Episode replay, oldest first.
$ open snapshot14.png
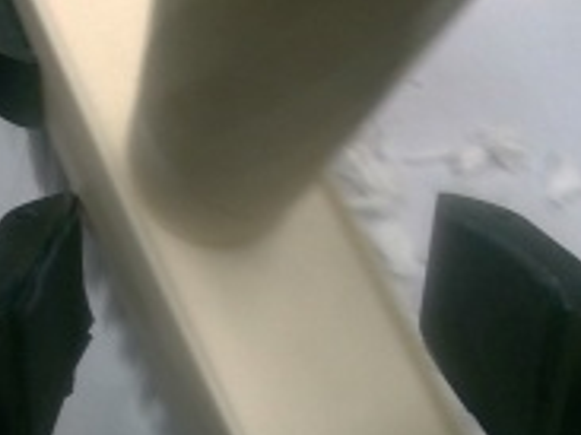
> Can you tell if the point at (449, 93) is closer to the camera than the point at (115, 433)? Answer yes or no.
no
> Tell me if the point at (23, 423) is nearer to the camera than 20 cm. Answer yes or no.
yes
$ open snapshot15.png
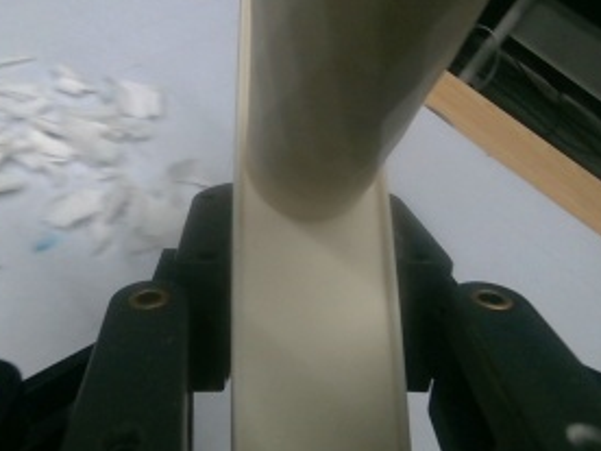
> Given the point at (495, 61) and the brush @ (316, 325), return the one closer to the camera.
the brush @ (316, 325)
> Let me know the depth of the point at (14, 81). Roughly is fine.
25 cm
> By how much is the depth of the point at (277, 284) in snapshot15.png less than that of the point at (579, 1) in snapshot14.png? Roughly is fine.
28 cm
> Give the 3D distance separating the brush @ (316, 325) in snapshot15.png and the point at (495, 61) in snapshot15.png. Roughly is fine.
168 cm
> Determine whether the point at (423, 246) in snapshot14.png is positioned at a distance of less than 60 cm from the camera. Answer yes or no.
yes
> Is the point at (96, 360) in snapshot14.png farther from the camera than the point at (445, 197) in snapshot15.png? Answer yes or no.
no
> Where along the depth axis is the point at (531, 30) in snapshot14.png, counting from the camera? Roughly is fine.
34 cm
